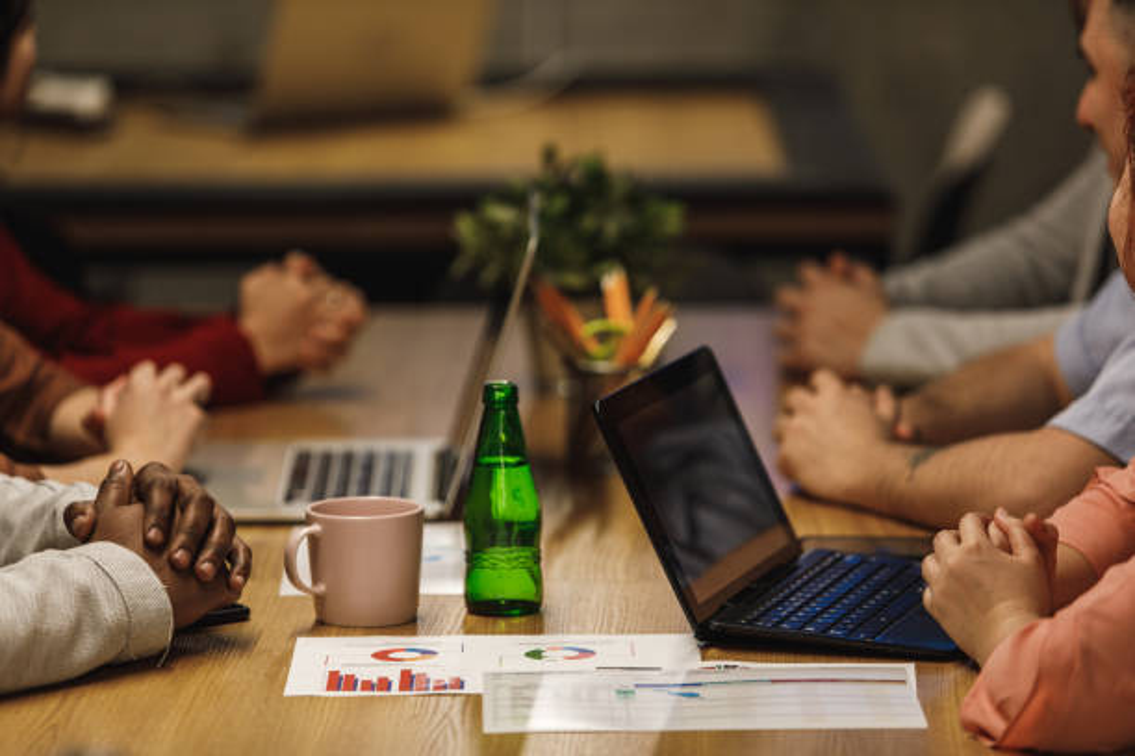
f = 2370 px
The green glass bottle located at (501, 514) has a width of 0.2 feet.
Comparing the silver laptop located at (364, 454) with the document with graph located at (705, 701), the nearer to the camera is the document with graph.
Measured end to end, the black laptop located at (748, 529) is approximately 1.1 feet.
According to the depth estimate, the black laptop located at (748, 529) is 6.0 feet from the camera.
